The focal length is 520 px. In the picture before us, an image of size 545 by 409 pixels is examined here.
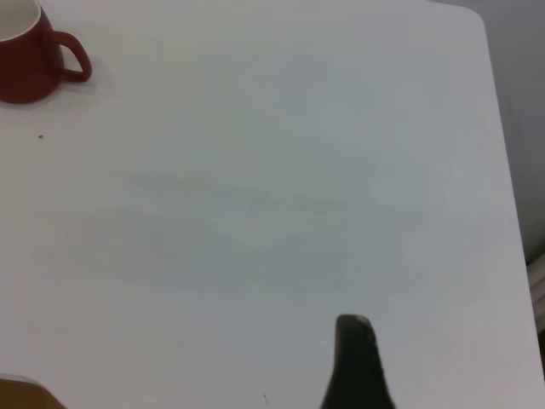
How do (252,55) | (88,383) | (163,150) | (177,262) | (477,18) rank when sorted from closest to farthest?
(88,383) → (177,262) → (163,150) → (252,55) → (477,18)

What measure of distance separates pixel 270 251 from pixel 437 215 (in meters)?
0.171

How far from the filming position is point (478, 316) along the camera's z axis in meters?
0.460

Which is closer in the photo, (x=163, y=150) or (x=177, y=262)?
(x=177, y=262)

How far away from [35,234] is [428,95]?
0.436m

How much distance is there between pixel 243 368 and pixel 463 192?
283 millimetres

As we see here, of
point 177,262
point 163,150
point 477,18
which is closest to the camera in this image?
point 177,262

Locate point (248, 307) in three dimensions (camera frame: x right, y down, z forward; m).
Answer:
(-0.017, 0.085, 0.445)

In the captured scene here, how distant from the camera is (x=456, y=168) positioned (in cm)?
54.2

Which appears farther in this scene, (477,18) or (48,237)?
(477,18)

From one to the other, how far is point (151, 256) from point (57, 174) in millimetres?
126

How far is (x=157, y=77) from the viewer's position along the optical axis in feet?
1.861

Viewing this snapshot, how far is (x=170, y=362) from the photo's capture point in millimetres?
416

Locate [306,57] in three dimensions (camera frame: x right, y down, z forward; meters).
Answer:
(0.045, -0.176, 0.605)

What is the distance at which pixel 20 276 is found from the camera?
44.1 cm

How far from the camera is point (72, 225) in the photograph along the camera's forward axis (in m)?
0.469

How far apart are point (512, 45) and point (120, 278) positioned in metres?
0.622

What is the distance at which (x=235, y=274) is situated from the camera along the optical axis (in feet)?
1.506

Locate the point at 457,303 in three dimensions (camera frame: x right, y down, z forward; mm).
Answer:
(169, 85, 465)

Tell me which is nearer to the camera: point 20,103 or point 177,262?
point 177,262

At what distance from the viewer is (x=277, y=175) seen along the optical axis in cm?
51.7

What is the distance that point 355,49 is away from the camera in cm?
61.8

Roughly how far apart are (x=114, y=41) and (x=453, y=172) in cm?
39.7
